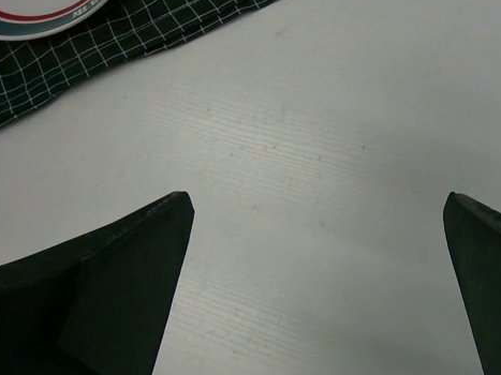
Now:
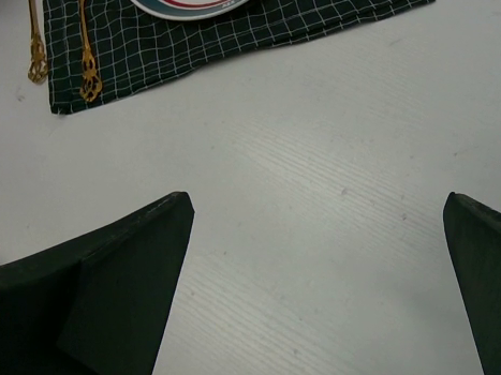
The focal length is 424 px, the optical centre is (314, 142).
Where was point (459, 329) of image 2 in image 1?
[394, 325]
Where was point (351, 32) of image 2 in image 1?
[232, 26]
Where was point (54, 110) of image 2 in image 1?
out of view
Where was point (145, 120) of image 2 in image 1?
[7, 167]
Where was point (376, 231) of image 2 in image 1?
[295, 245]
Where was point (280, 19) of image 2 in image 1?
[148, 21]
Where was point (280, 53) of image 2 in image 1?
[155, 61]
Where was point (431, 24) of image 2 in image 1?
[318, 5]
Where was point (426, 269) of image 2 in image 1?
[352, 273]
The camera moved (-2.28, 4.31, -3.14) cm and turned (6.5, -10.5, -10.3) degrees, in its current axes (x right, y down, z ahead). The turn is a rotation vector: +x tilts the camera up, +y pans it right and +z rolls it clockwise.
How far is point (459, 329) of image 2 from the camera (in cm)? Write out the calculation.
Match in image 1: (394, 325)
Lens distortion: small
Corrected for the turn = (394, 325) rotated by (-6.5, 10.5, 10.3) degrees = (442, 416)
Parallax in y = 416 − 329 = 87 px
Pixels from centre = 416 − 142 = 274 px
Depth = (focal length × move down − pixels from centre × move ahead) ÷ parallax = (424 × 4.31 − 274 × (-3.14)) ÷ 87 = (1827.44 − (-860.36)) ÷ 87 = 2687.8 ÷ 87 = 30.9 cm
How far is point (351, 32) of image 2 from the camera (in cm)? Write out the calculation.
Match in image 1: (232, 26)
Lens distortion: small
Corrected for the turn = (232, 26) rotated by (-6.5, 10.5, 10.3) degrees = (328, 72)
Parallax in y = 72 − 32 = 40 px
Pixels from centre = 72 − 142 = -70 px
Depth = (focal length × move down − pixels from centre × move ahead) ÷ parallax = (424 × 4.31 − (-70) × (-3.14)) ÷ 40 = (1827.44 − 219.8) ÷ 40 = 1607.64 ÷ 40 = 40.2 cm
